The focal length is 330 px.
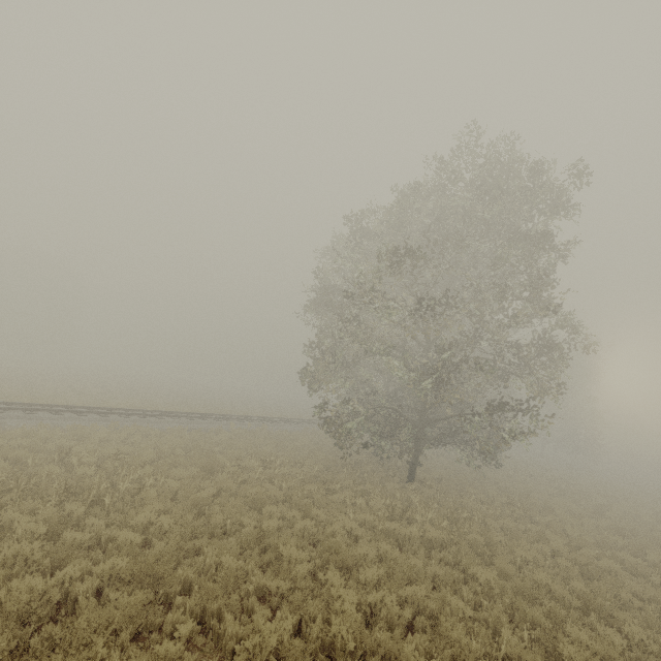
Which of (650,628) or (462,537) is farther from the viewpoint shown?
(462,537)

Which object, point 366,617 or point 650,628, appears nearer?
point 366,617

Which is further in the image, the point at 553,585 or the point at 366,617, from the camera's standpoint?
the point at 553,585

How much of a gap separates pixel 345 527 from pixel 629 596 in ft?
25.2

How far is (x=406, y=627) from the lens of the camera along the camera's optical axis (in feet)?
21.9

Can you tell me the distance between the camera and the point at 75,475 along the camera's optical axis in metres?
11.2

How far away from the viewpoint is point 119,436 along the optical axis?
16.1 m

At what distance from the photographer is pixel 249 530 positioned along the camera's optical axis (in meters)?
8.91

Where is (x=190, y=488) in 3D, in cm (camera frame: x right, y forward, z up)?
(-447, 1055, -503)

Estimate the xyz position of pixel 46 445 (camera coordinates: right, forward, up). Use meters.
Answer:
(-10.88, 12.68, -4.42)

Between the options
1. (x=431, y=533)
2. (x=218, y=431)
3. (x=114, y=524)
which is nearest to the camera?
(x=114, y=524)

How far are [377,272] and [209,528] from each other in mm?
10346

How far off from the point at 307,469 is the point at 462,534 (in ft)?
23.3

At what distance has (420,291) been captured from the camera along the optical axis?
61.8 ft

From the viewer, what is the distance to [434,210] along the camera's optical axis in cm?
1802

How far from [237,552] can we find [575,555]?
428 inches

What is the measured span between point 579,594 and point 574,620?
87cm

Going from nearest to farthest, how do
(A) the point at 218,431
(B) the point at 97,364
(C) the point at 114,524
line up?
(C) the point at 114,524 < (A) the point at 218,431 < (B) the point at 97,364

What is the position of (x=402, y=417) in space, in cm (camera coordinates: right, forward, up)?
(394, 1816, -479)
